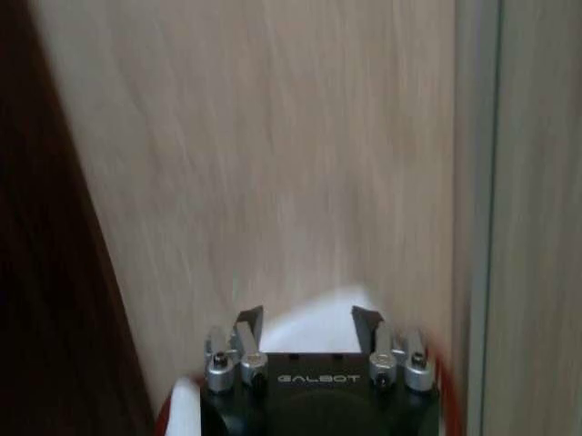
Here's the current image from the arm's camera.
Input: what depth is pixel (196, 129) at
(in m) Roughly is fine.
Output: ~0.40 m.
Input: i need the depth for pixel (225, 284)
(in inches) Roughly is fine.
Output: ~18 in.
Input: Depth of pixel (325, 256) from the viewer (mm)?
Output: ~450 mm.
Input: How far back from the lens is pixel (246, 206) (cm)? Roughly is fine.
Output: ~43 cm.
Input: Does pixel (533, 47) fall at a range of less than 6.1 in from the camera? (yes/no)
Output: No.
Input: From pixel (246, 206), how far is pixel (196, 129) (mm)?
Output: ~105 mm.
